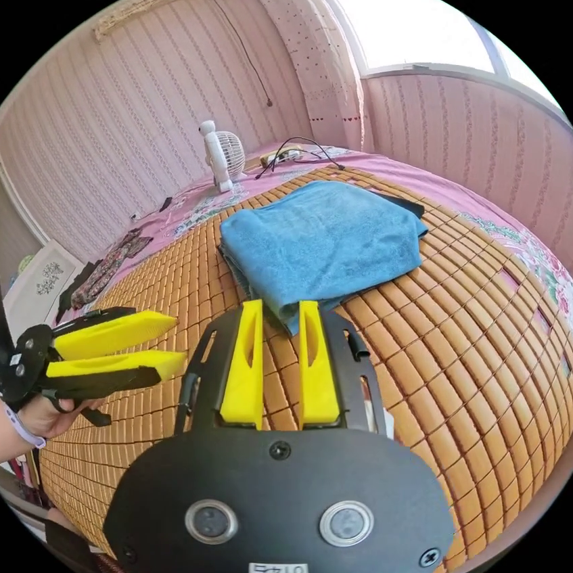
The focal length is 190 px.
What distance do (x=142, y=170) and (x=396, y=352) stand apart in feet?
5.871

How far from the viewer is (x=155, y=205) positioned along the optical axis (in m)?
1.268

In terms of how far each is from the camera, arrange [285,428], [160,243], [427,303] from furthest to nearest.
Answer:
[160,243] → [427,303] → [285,428]

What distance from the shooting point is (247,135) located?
118.4cm

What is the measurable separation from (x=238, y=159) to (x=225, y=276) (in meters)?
0.604

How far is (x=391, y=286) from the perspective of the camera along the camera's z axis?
0.202 m

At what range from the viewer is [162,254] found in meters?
0.503

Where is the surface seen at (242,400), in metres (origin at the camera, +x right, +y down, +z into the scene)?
(-0.016, 0.040, 0.059)

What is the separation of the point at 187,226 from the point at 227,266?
0.394 meters

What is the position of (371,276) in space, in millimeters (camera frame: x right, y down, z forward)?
(94, -12, 201)

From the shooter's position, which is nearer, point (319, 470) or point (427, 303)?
point (319, 470)

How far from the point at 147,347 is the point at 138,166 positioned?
156.4cm

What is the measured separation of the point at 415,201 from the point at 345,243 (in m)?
0.225

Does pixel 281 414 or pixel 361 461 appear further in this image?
pixel 281 414

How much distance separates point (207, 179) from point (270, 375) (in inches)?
50.03

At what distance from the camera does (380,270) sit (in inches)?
8.01

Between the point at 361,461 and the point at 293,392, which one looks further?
the point at 293,392

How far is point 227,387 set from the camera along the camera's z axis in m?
0.062

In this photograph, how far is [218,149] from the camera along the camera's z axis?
57.4cm

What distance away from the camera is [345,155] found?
570mm

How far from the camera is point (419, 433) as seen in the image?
0.327ft

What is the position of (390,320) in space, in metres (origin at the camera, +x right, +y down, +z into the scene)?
(0.106, 0.033, 0.175)

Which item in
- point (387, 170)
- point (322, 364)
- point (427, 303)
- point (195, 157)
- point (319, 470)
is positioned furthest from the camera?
point (195, 157)
